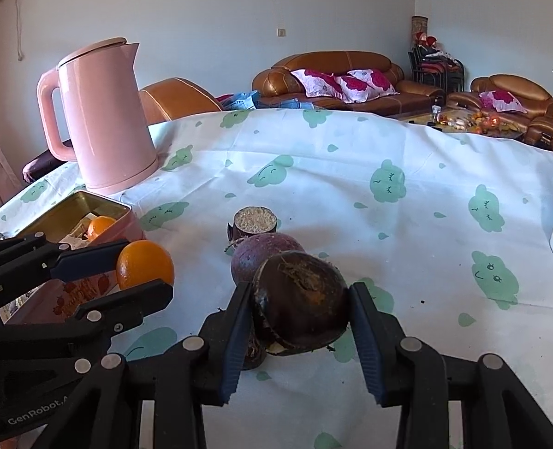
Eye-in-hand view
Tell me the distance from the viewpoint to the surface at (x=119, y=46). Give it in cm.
30.3 cm.
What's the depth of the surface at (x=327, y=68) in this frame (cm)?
254.4 cm.
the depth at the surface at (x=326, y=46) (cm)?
274.6 cm.
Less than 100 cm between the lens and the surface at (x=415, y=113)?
Nope.
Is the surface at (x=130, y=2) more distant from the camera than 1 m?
Yep.
